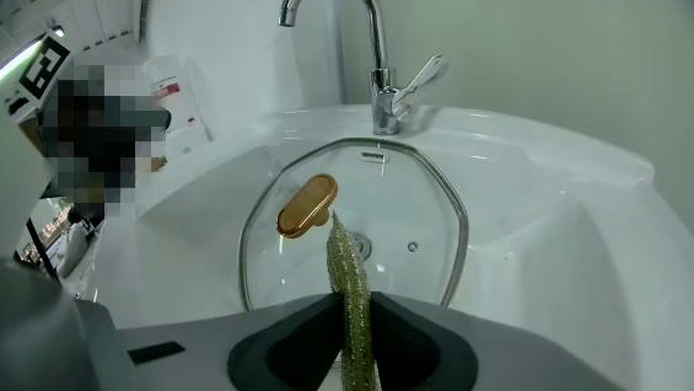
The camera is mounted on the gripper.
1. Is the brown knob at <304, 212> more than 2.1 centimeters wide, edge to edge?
yes
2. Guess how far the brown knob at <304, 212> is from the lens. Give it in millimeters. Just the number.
171
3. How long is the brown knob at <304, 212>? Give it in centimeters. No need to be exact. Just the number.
7
